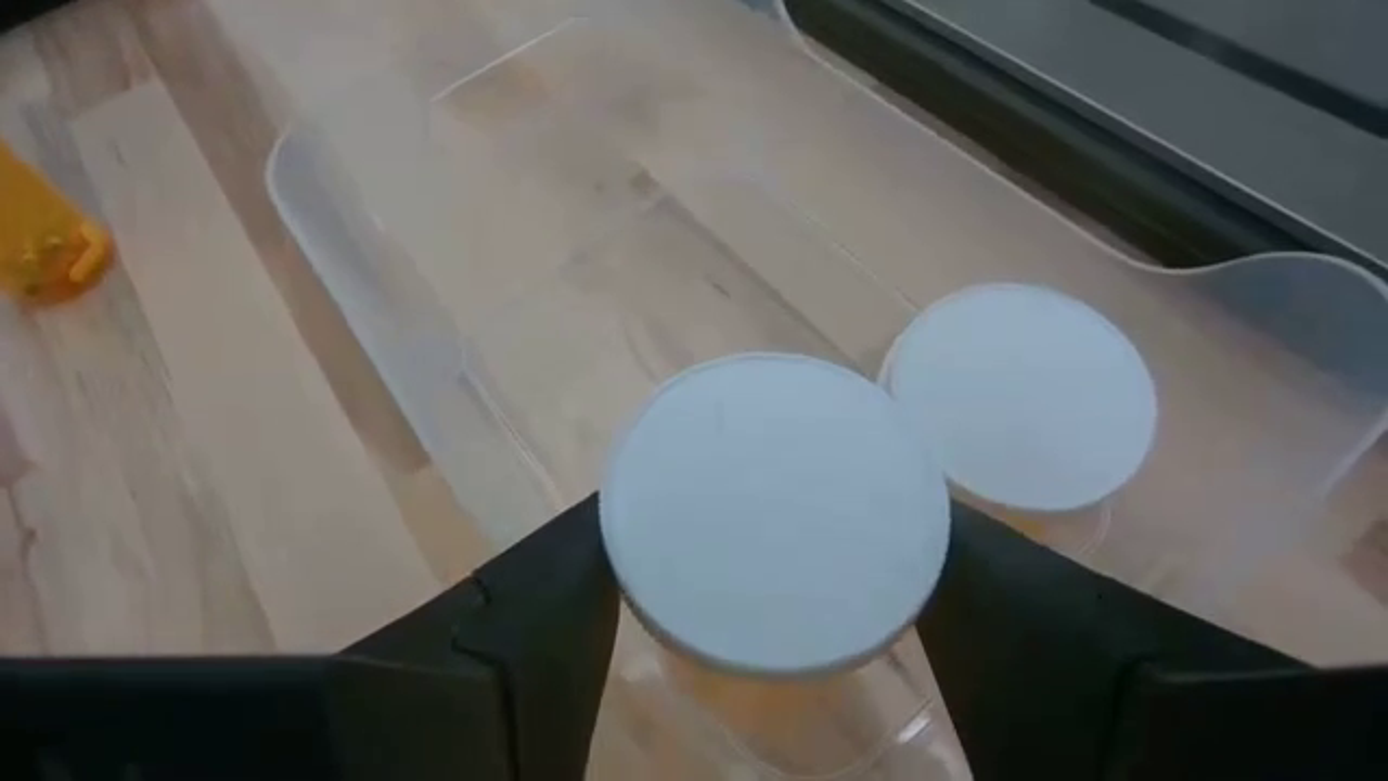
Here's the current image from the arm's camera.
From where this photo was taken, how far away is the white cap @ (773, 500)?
91 mm
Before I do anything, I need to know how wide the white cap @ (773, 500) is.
43 mm
